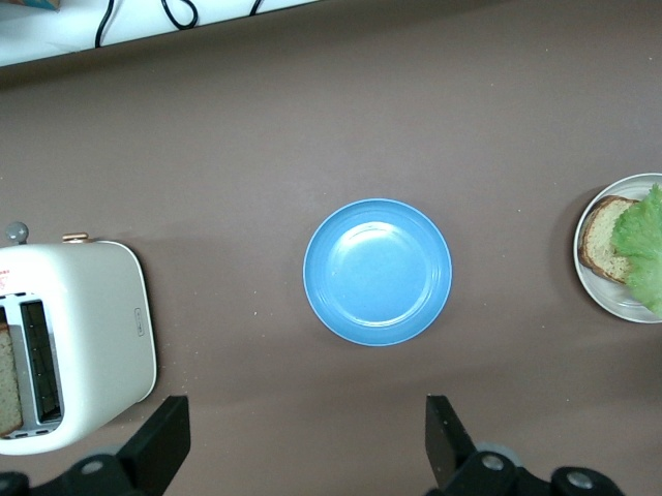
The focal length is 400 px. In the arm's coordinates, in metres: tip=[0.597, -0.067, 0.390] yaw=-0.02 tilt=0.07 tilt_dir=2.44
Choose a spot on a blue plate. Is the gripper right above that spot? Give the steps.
Blue plate: at (378, 273)
Where the gripper would land: (342, 284)
Offset right in the image ~ 0.049 m
Offset up in the image ~ 0.015 m
Image right, in the arm's axes = (cos(yaw), sin(yaw)) = (cos(-0.02), sin(-0.02)) = (1.000, -0.020)
Image up, in the arm's axes = (-sin(yaw), cos(yaw)) = (0.020, 1.000)
Move = offset right * image right + offset up * image up = 0.049 * (1.000, -0.020) + 0.015 * (0.020, 1.000) = (0.049, 0.014) m
New position = tip + move = (0.597, -0.067) + (0.049, 0.014) = (0.646, -0.053) m
Distance to move = sqrt(0.049**2 + 0.014**2) = 0.051 m
Lined up (within 0.02 m)? 0.051 >= 0.02, so no
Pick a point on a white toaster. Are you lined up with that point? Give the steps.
White toaster: at (74, 309)
Where the gripper would land: (342, 284)
Offset right in the image ~ -0.279 m
Offset up in the image ~ -0.006 m
Image right, in the arm's axes = (cos(yaw), sin(yaw)) = (cos(-0.02), sin(-0.02)) = (1.000, -0.020)
Image up, in the arm's axes = (-sin(yaw), cos(yaw)) = (0.020, 1.000)
Move = offset right * image right + offset up * image up = -0.279 * (1.000, -0.020) + (-0.006) * (0.020, 1.000) = (-0.279, 0.000) m
New position = tip + move = (0.597, -0.067) + (-0.279, 0.000) = (0.318, -0.067) m
Distance to move = sqrt((-0.279)**2 + 0.000**2) = 0.279 m
Lined up (within 0.02 m)? 0.279 >= 0.02, so no
